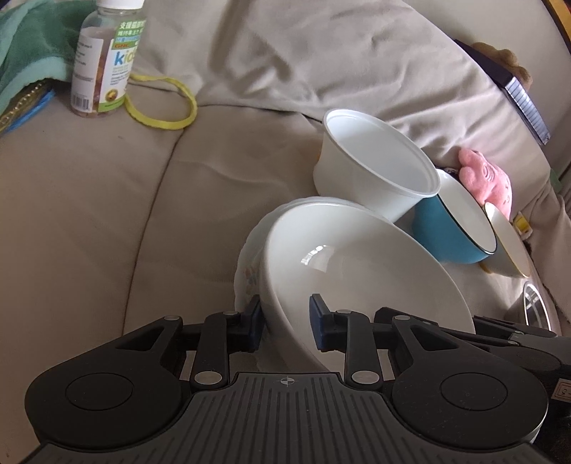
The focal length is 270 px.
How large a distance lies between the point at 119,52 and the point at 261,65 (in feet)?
0.809

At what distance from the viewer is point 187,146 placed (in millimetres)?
295

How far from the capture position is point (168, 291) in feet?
0.619

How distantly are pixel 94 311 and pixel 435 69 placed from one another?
0.617 meters

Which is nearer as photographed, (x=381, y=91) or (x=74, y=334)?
(x=74, y=334)

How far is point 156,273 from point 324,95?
0.403 metres

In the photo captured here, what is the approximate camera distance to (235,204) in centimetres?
25.1

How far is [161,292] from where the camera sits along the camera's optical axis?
186 mm

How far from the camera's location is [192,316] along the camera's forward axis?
0.597 feet

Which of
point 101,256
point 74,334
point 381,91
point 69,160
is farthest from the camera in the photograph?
point 381,91

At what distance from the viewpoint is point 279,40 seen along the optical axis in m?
0.347

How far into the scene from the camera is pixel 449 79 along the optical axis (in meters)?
0.398

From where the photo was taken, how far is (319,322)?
0.329 ft

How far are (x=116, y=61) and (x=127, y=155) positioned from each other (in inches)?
4.63

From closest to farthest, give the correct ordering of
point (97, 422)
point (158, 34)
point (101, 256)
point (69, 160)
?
point (97, 422) → point (101, 256) → point (69, 160) → point (158, 34)

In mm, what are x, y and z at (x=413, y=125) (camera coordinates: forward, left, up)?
(466, -259, 223)

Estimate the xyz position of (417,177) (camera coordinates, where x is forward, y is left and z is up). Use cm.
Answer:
(28.2, -15.3, 6.8)

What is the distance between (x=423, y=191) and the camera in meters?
0.256

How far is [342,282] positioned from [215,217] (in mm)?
129

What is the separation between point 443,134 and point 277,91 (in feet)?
1.200

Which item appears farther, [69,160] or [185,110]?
[185,110]

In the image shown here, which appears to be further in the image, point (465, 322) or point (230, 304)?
point (230, 304)

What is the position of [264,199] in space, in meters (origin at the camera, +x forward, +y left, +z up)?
(0.262, 0.022, 0.035)
